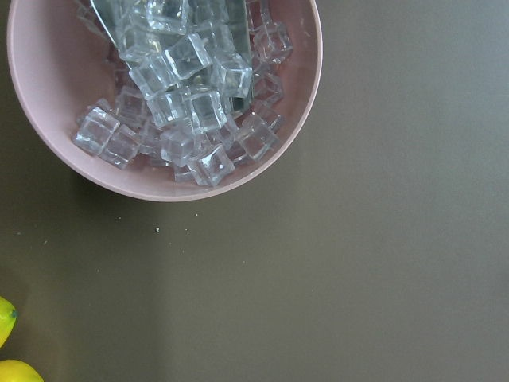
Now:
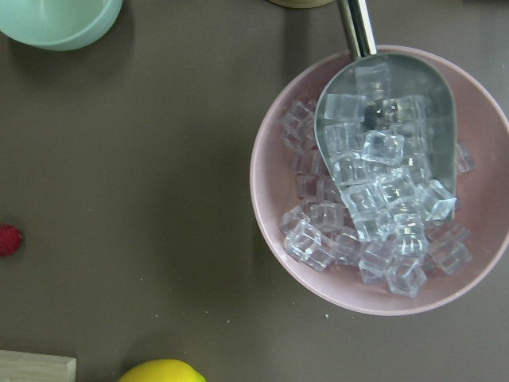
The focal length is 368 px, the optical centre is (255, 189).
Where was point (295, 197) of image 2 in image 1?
[110, 92]
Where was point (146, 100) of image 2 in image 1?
out of view
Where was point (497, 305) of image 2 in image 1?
[336, 210]
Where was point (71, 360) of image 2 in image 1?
out of view
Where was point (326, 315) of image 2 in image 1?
[157, 229]
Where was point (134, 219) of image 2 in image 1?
out of view
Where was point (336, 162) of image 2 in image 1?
[123, 35]
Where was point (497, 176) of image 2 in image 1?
[306, 53]
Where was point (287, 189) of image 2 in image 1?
[97, 83]
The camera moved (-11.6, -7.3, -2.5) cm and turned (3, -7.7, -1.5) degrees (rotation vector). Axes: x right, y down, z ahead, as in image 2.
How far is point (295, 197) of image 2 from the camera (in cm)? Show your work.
Match in image 1: (110, 92)
Lens distortion: small
With the camera's turn undone = (110, 92) rotated by (-3, 7.7, 1.5) degrees = (168, 113)
Disparity in x = 168 - 295 = -127 px
Pixels from centre = 168 - 255 = -87 px
Depth = (focal length * move right - pixels from centre * move ahead) / disparity = (368 * (-11.6) - (-87) * (-2.5)) / (-127) = (-4268.8 - 217.5) / (-127) = -4486.3 / (-127) = 35.3 cm
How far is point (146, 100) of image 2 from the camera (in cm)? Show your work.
Match in image 1: out of view, so can't triangulate
Estimated depth: about 38.0 cm
